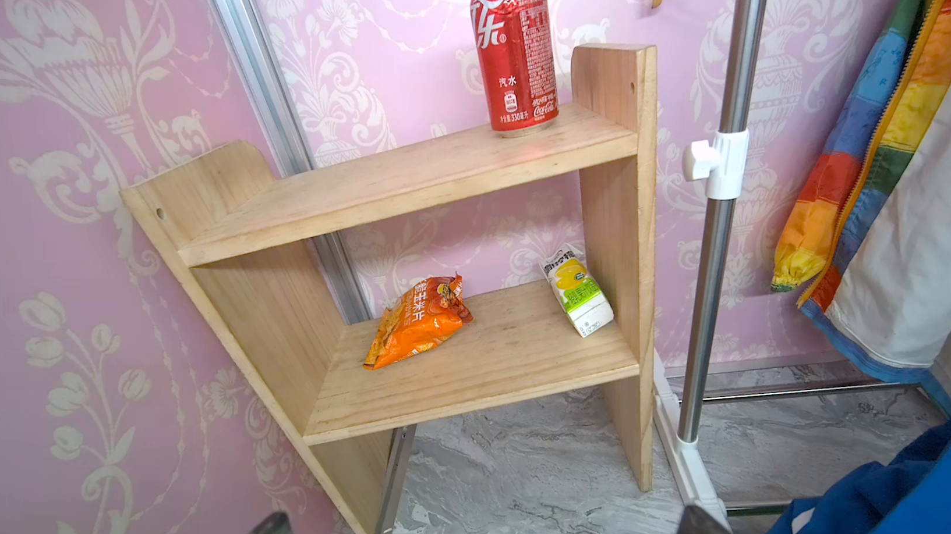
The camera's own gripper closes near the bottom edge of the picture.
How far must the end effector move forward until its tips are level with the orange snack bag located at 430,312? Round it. 35 centimeters.
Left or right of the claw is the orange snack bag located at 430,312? Left.
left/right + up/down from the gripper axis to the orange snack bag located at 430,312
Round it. Left by 7 centimeters, down by 13 centimeters.
